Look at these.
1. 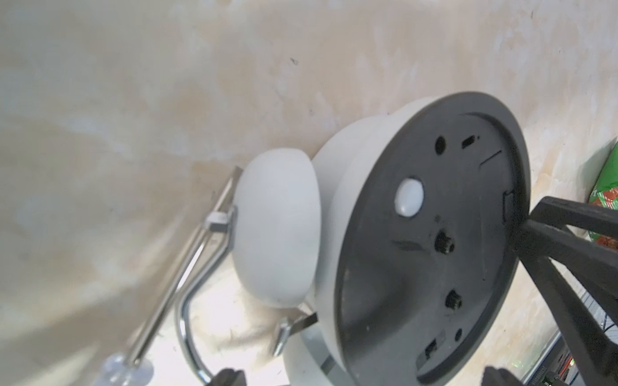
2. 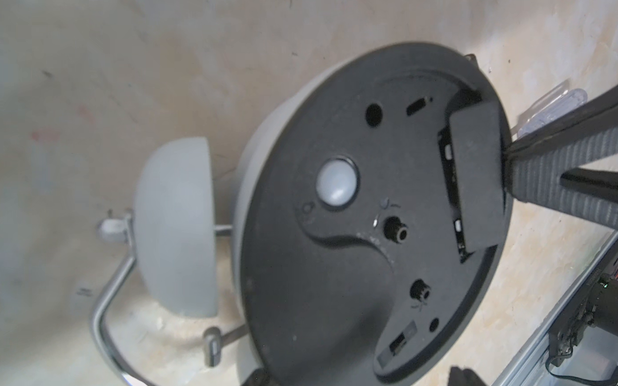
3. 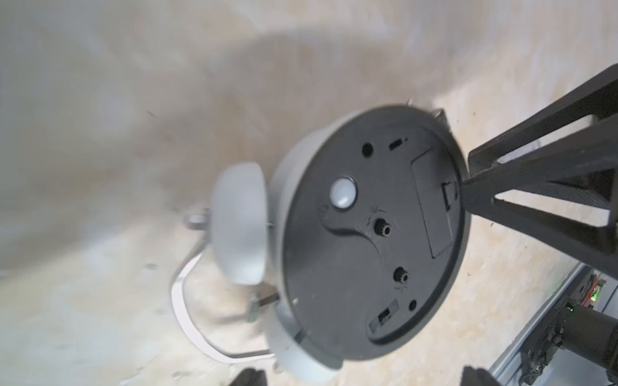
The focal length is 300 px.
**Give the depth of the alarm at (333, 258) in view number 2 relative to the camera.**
Somewhere near 76 mm.

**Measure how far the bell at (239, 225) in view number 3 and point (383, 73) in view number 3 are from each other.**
Just about 127 mm.

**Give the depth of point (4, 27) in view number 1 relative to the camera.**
Estimated at 82 mm.

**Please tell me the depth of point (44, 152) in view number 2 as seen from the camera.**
It's about 94 mm away.

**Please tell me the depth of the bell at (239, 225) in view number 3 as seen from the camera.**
That's 103 mm.

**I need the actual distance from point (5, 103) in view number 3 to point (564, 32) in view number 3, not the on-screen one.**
Around 394 mm.

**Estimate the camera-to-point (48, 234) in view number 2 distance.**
Close to 99 mm.

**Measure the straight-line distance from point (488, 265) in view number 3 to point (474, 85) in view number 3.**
They're about 161 mm apart.

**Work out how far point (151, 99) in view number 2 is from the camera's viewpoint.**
The camera is 102 mm from point (151, 99) in view number 2.

